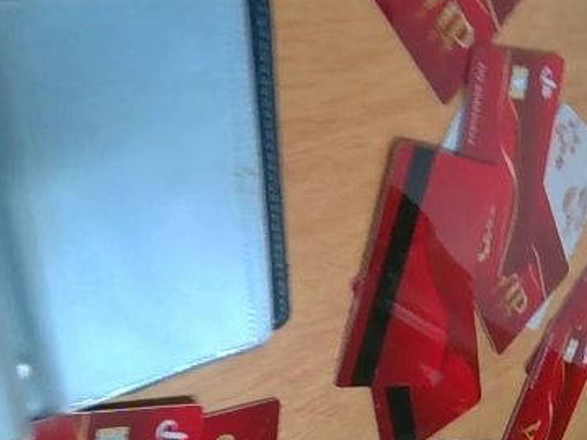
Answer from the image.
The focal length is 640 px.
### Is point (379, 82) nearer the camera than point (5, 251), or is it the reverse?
point (5, 251)

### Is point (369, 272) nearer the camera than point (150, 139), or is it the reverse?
point (150, 139)

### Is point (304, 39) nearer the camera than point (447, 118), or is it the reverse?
point (304, 39)

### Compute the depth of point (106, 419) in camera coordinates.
0.165m

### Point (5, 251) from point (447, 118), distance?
0.150m

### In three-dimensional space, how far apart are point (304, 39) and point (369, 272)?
0.079m

